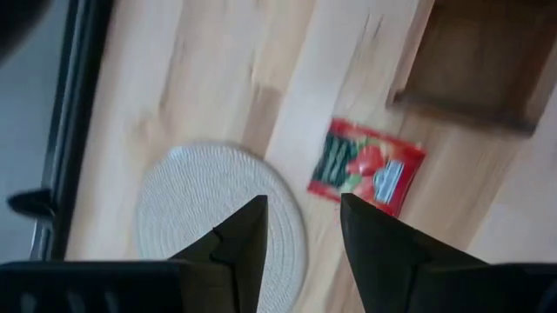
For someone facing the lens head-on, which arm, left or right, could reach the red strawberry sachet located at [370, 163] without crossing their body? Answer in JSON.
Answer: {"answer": "left"}
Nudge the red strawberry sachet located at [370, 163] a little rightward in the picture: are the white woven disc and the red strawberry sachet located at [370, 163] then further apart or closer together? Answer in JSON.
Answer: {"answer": "further apart"}
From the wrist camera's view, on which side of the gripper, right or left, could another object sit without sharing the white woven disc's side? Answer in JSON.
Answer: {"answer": "right"}
